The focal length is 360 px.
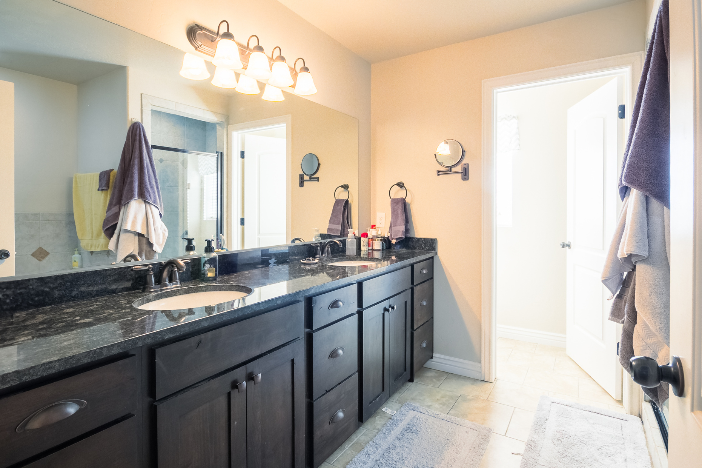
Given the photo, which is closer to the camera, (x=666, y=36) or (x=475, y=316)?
(x=666, y=36)

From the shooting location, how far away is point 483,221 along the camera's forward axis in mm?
2601

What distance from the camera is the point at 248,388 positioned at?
1.27 m

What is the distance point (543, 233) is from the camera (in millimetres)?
3263

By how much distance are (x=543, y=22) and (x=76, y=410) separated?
9.85ft

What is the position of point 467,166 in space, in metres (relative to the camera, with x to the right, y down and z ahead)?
(0.86, -0.49, 2.64)

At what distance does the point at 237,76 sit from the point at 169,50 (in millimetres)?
372

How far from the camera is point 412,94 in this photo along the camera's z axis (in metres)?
2.88

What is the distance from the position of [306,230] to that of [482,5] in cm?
178

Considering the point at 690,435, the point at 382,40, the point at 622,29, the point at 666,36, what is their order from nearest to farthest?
the point at 690,435 < the point at 666,36 < the point at 622,29 < the point at 382,40

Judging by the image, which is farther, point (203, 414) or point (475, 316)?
point (475, 316)

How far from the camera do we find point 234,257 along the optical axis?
1.93 m

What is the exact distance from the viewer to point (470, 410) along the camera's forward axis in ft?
7.30

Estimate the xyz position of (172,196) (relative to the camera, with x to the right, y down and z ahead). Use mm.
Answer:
(-808, -169, 1668)

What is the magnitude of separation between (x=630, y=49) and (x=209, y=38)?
2.38m

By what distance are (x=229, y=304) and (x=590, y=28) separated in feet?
8.58

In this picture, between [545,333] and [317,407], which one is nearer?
[317,407]

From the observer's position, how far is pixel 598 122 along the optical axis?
7.98 ft

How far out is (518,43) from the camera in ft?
8.01

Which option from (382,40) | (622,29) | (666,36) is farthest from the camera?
(382,40)

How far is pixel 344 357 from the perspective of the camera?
180 cm

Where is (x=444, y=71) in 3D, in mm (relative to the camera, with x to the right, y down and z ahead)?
(707, -1231, 2722)

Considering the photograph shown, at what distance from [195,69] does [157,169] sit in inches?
20.7
